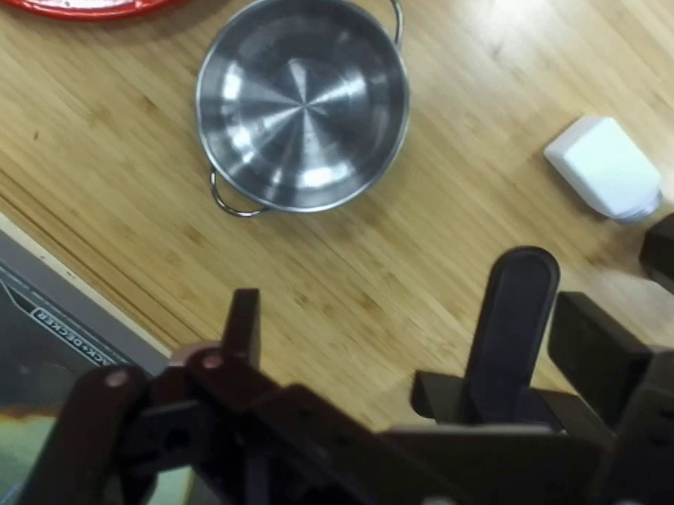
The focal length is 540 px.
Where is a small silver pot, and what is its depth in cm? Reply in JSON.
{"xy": [301, 86], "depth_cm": 29.2}
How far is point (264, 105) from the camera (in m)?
0.29
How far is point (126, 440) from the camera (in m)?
0.10
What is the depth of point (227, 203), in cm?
37.5
